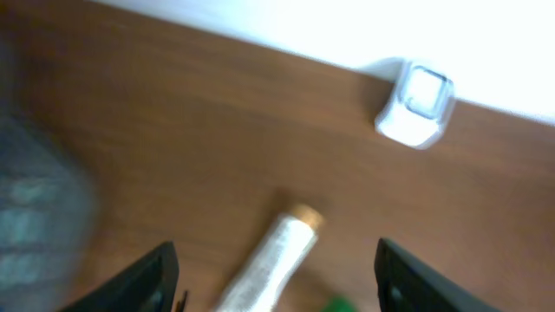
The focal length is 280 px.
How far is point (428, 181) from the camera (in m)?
0.516
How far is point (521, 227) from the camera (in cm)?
51.6
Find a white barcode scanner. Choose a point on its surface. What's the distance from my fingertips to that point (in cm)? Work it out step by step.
Where the fingertips would meet: at (275, 256), depth ≈ 9.5 cm
White barcode scanner: at (413, 118), depth ≈ 48.3 cm
Ahead = object depth - fingertip depth = 48.3 - 9.5 = 38.8 cm
Right of the fingertips ≈ 23.4 cm
Down from the fingertips ≈ -10.0 cm
Straight-line distance = sqrt(ahead^2 + right^2 + down^2) = sqrt(38.8^2 + 23.4^2 + (-10.0)^2) = 46.4 cm
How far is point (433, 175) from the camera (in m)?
0.522
